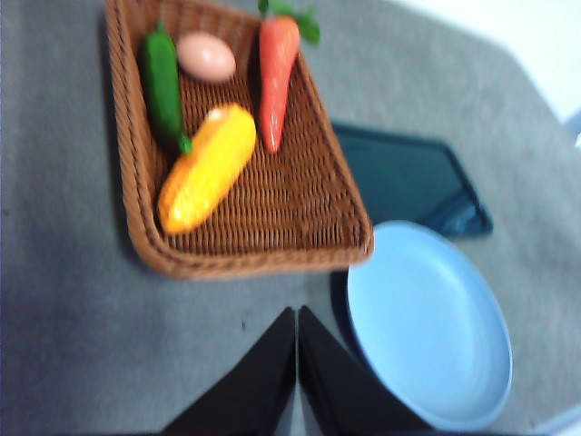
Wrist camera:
Input: If the robot picked up the basket seen at (144, 227), would it need to carry it left or right to reach the carrot seen at (277, 77)?
Output: right
Input: Is the Euclidean distance from the gripper fingertips to the corn seen at (208, 169) greater than 150 millimetres? Yes or no?
Output: yes
Input: fingertips past the basket seen at (144, 227) after moving the gripper 90 millimetres forward? Yes or no?
Output: no
Input: To drag the corn seen at (208, 169) across to the carrot seen at (277, 77), does it go up or down in the image?
Output: up
Input: Moving the carrot seen at (277, 77) toward the basket seen at (144, 227): up or down, as seen in the picture?
Output: down
Input: Moving the carrot seen at (277, 77) so it sits at the basket seen at (144, 227): farther from the camera, or closer to the camera?
Output: closer
